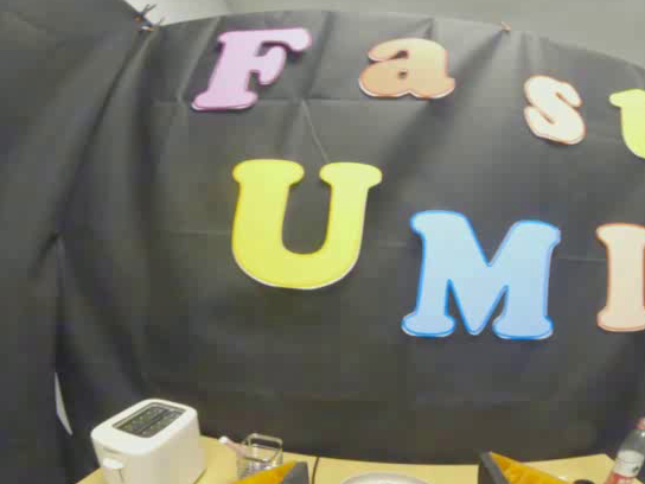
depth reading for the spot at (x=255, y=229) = 88.1 centimetres
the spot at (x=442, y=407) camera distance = 78.2 centimetres
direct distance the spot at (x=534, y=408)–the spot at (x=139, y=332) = 102.9 centimetres
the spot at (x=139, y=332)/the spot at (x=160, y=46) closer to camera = the spot at (x=139, y=332)
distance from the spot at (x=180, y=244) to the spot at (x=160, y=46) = 77.5 centimetres
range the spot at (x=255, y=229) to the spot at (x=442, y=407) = 65.2 centimetres
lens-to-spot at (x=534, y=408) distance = 74.8 centimetres
